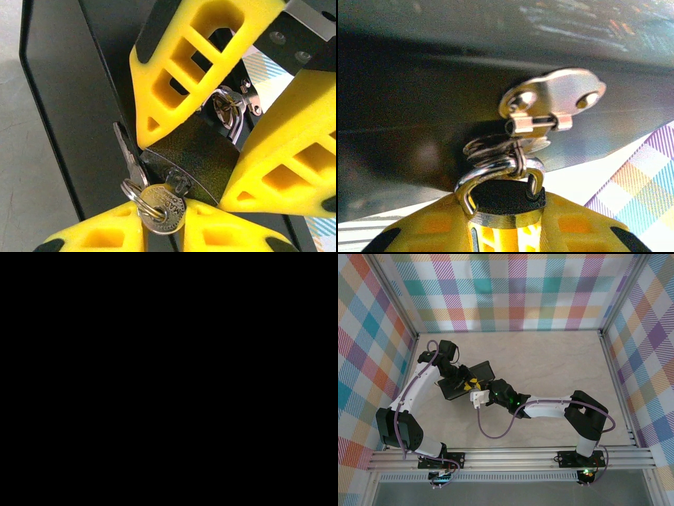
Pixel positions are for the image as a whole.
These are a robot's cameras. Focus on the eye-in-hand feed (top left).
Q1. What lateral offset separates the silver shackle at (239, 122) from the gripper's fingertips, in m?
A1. 0.045m to the right to line up with the silver shackle at (239, 122).

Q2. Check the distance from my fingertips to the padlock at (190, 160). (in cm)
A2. 2.4cm, roughly.

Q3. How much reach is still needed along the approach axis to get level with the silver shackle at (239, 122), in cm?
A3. Around 6.1cm to go.

